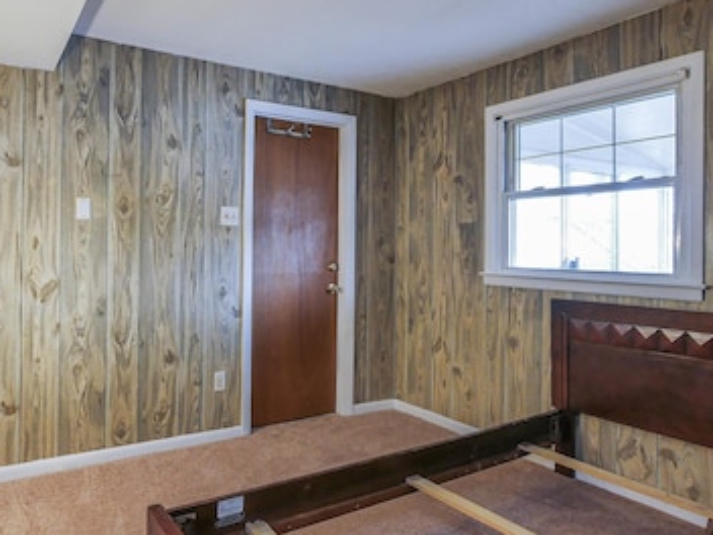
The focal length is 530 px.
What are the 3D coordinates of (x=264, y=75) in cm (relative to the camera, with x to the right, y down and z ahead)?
(-62, -127, 345)

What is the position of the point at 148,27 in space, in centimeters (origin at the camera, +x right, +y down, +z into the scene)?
(-110, -126, 268)

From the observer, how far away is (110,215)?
9.50ft

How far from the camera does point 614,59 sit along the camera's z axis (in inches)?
112

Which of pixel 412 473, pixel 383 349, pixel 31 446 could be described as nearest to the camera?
pixel 412 473

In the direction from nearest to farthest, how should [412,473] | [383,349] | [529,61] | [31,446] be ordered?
[412,473], [31,446], [529,61], [383,349]

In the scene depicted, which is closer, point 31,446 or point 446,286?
point 31,446

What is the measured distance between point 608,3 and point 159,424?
323 cm

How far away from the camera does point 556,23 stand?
2802 mm

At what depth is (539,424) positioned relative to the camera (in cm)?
280

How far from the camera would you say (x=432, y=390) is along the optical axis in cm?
386

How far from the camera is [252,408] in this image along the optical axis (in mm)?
3544

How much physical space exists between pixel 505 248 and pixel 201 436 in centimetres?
221

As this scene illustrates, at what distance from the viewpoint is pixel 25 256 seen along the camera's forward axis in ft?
8.74

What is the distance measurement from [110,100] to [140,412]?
1806mm

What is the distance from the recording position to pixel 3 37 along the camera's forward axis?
225 cm

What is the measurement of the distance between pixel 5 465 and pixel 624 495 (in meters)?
3.11

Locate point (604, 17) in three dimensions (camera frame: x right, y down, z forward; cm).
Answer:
(120, -123, 274)

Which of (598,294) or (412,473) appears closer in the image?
(412,473)

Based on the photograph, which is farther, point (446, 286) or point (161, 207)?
point (446, 286)

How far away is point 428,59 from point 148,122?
1723 mm

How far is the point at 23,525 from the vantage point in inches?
86.9

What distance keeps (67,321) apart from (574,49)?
3124 millimetres
